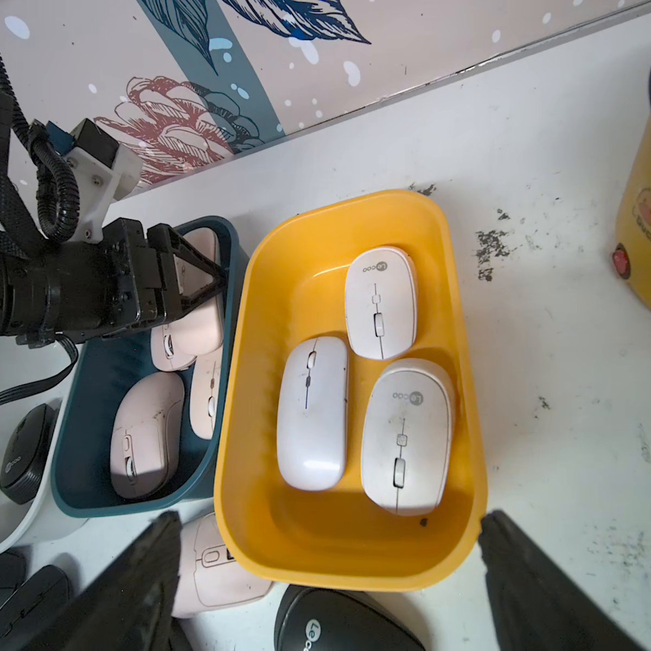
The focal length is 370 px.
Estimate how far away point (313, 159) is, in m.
0.442
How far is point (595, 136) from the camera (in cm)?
31.1
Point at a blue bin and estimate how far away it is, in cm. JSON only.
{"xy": [115, 362], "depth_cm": 36.1}
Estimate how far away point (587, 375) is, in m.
0.240
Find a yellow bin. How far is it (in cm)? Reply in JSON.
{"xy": [325, 538], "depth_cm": 25.4}
